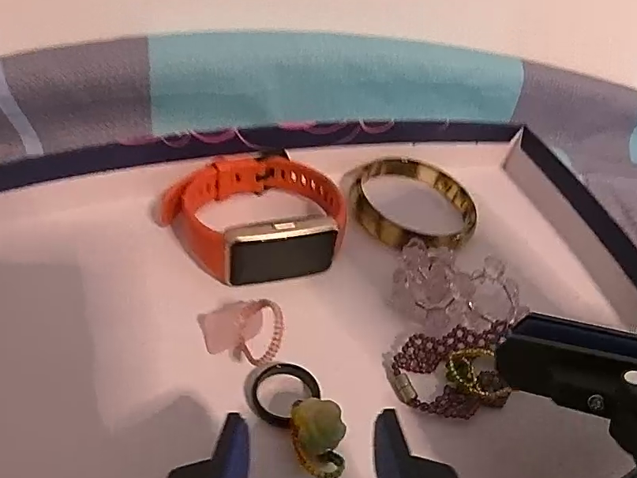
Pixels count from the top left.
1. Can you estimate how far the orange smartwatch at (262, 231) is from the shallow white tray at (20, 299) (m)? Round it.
It's about 0.10 meters.
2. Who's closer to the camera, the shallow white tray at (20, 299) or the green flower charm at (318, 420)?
Looks like the green flower charm.
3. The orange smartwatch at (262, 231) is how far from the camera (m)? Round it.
Looks like 0.17 meters.
